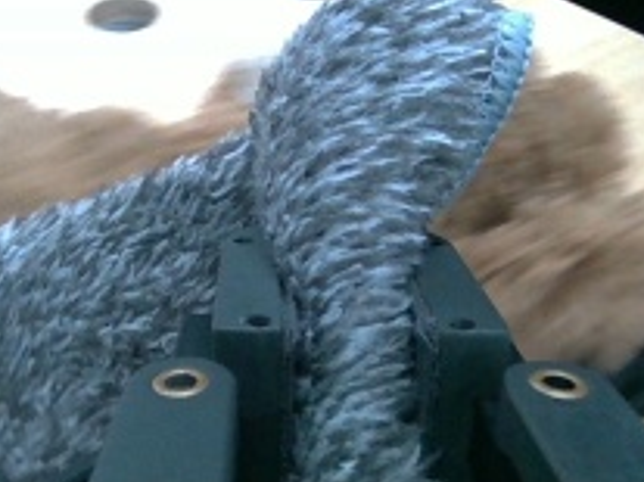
Q1. What depth does the camera see the spot at (374, 399) at?
A1. About 8.5 cm.

Q2. From this vantage point, how far off is the spot at (256, 265)?
A2. About 9.7 cm.

Q3. Distance of the spot at (350, 433) from the lens?
A3. About 8.3 cm.

Q4. I'd like to know which is nearer the camera: the spot at (477, 418) or the spot at (434, 45).
A4. The spot at (477, 418).

